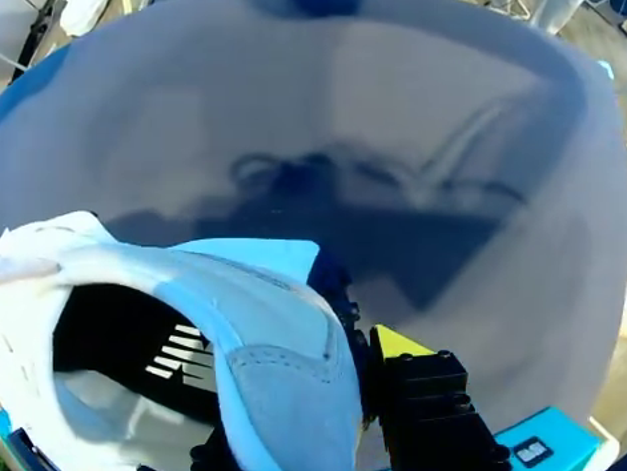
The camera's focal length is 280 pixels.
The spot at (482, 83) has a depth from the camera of 247 mm.
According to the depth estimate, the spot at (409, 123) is 250 mm from the camera.
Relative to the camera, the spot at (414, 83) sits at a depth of 246 mm.
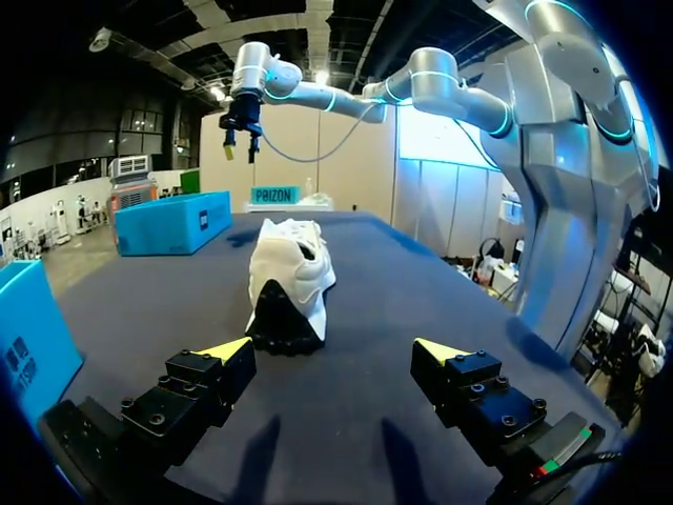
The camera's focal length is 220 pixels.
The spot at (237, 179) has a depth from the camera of 2371 mm.
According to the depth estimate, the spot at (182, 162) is 4721 mm from the camera.
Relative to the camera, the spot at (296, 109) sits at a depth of 2017 mm.
